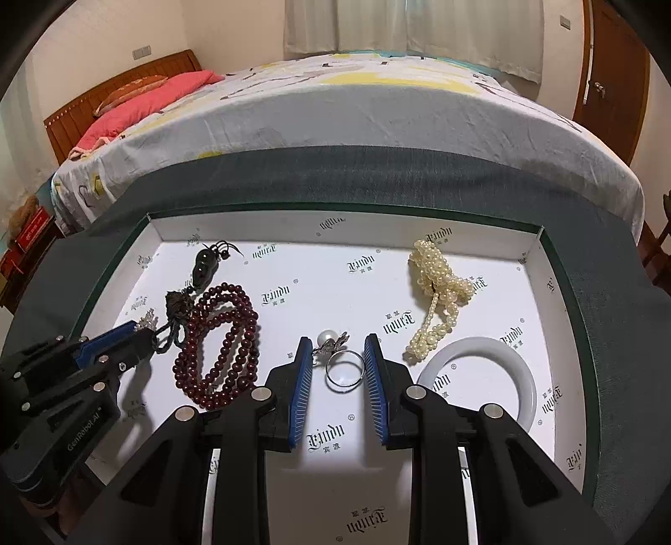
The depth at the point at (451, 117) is 27.0 centimeters.
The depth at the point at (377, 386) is 8.1 centimeters.
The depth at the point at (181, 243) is 20.5 centimeters.
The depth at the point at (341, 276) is 16.6 centimeters.
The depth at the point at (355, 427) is 11.0 centimeters.
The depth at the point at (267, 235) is 18.6 centimeters.
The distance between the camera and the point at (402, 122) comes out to 29.4 centimeters.
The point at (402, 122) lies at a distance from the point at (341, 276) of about 26.2 centimeters.
